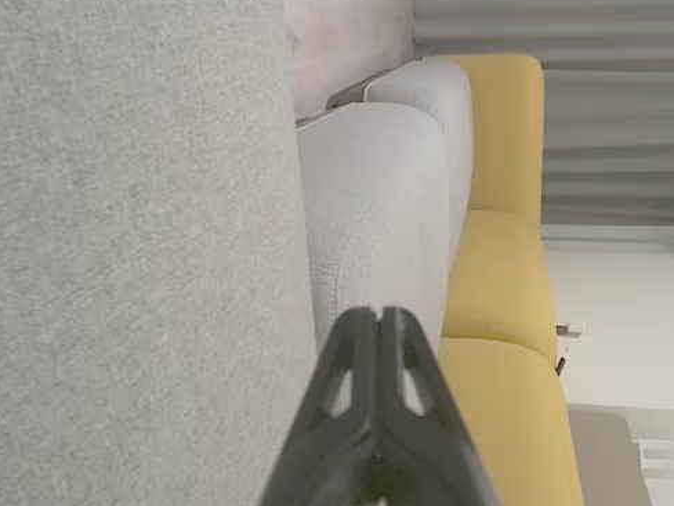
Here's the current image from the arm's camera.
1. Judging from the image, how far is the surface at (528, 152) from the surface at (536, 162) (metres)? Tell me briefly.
Estimated: 0.06 m.
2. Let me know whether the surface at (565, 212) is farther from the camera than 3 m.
yes
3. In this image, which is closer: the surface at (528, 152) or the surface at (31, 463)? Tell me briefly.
Going with the surface at (31, 463).
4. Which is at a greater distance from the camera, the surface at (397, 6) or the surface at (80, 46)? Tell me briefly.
The surface at (397, 6) is the more distant one.
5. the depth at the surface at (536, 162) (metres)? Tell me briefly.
Looks like 2.85 m.
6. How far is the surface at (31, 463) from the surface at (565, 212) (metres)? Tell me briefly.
Estimated: 3.73 m.
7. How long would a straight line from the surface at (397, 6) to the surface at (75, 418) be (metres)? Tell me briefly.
I get 2.97 m.
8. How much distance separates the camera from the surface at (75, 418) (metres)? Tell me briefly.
About 0.17 m.
